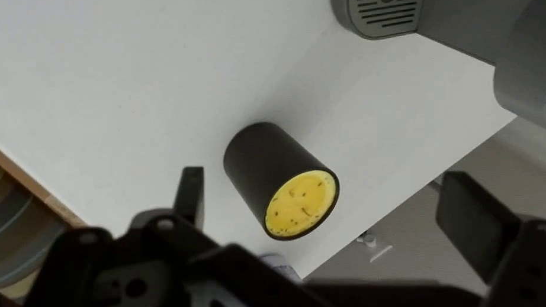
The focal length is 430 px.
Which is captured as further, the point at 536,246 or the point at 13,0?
the point at 13,0

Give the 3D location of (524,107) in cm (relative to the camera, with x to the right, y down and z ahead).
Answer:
(16.8, -3.1, 30.1)

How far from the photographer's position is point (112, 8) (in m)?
0.349

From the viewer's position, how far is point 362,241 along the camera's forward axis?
1.191 m

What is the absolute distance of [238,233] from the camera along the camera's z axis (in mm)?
571

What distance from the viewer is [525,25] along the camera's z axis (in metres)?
0.295

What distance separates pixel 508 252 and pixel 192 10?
1.123 feet

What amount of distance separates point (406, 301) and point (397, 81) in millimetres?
506

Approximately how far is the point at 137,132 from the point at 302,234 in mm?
200

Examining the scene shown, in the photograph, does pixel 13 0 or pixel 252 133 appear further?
pixel 252 133

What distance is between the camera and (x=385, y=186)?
2.239 feet

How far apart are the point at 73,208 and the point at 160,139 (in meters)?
0.113

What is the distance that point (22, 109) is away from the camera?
35.7 centimetres

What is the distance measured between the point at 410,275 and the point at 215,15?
91.3cm

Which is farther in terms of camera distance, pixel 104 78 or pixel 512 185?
pixel 512 185

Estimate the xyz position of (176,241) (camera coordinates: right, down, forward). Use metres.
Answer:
(-0.024, 0.022, 0.108)

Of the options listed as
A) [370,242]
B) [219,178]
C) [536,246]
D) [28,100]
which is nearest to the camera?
[536,246]

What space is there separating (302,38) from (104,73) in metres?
0.205

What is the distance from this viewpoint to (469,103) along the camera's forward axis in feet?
2.214

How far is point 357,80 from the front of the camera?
53.1 centimetres

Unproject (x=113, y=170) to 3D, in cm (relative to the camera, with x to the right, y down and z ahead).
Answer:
(-16.2, 1.7, 43.2)

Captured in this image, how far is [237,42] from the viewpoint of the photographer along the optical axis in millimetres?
423

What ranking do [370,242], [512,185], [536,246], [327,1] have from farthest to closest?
[370,242] → [512,185] → [327,1] → [536,246]
